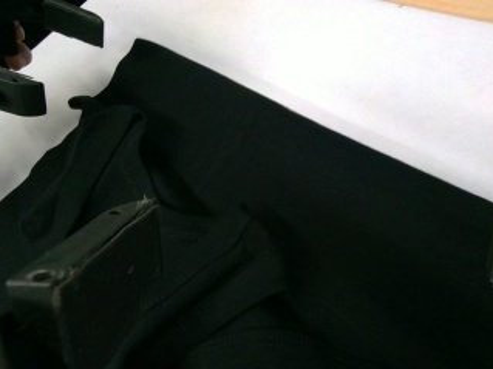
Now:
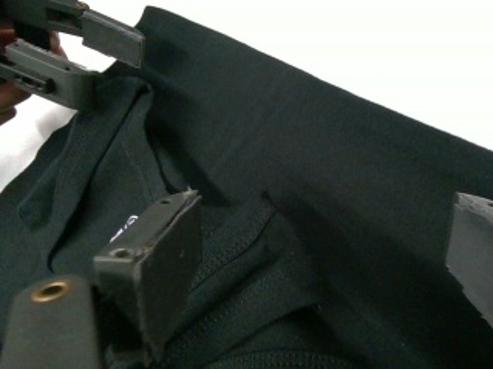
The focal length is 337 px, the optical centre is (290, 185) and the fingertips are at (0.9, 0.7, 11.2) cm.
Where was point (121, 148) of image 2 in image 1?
[118, 168]
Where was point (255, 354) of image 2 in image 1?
[236, 333]
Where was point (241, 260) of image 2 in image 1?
[225, 258]
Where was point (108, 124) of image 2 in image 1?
[106, 147]
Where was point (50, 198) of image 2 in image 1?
[52, 211]
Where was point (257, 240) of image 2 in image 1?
[237, 242]
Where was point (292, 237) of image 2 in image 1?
[265, 239]
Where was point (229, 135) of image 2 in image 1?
[213, 156]
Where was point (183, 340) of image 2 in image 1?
[177, 325]
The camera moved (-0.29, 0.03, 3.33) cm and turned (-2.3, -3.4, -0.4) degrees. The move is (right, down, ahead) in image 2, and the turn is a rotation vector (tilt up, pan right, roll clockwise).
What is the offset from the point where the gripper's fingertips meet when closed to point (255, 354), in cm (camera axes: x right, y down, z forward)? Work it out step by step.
In image 1: (236, 333)
Lens distortion: small
Without the rotation = (236, 333) rotated by (2.3, 3.4, 0.4) degrees = (256, 316)
Shift in y = 316 - 354 = -38 px
Pixels from centre = 316 - 185 = 131 px
Depth = (focal length * move down - pixels from centre * move ahead) / shift = (337 * 0.03 - 131 * 3.33) / (-38) = (10.11 - 436.23) / (-38) = -426.12 / (-38) = 11.2 cm
Right of the camera = (x - centre x) * depth / focal length = (255 - 290) * 11.2 / 337 = -1.2 cm
Down from the camera = (y - centre y) * depth / focal length = (354 - 185) * 11.2 / 337 = 5.6 cm
Offset = (right, down, depth) - fingertips = (-1.2, 5.6, 11.2) - (0.9, 0.7, 11.2) = (-2.1, 4.9, 0.0) cm
Between the fingers? no
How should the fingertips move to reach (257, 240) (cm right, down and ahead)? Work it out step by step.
In image 1: (237, 242)
Lens distortion: small, but the parallax is too slight for a reliable depth
Depth: about 13.7 cm
Right of the camera = (x - centre x) * depth / focal length = (257 - 290) * 13.7 / 337 = -1.3 cm
Down from the camera = (y - centre y) * depth / focal length = (240 - 185) * 13.7 / 337 = 2.2 cm
Offset = (right, down, depth) - fingertips = (-1.3, 2.2, 13.7) - (0.9, 0.7, 11.2) = (-2.2, 1.5, 2.5) cm
Between the fingers? no
